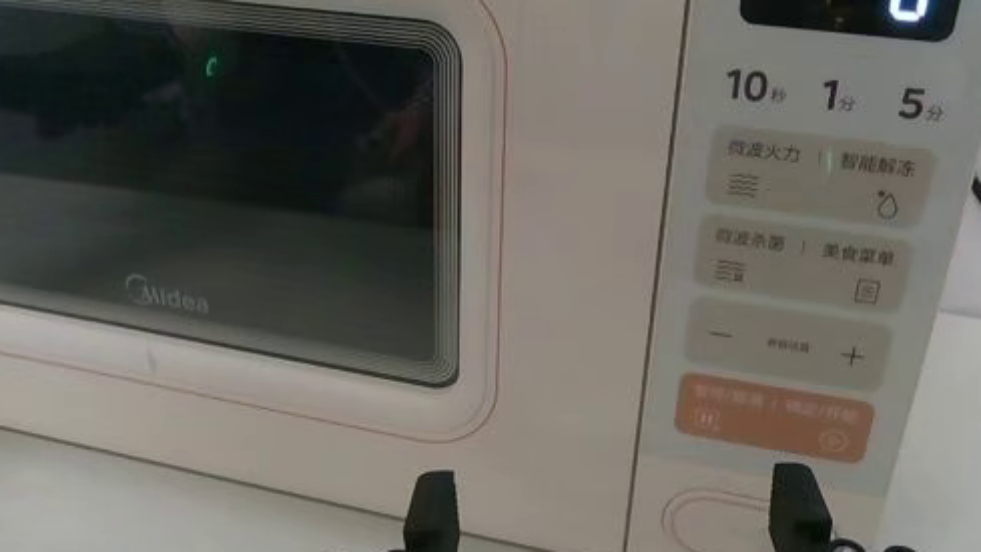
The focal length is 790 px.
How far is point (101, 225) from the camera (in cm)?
28.7
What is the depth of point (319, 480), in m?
0.301
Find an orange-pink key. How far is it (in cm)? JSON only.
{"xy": [777, 412], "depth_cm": 24.4}
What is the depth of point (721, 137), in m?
0.217
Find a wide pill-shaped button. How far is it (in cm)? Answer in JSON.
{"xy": [727, 520], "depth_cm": 26.3}
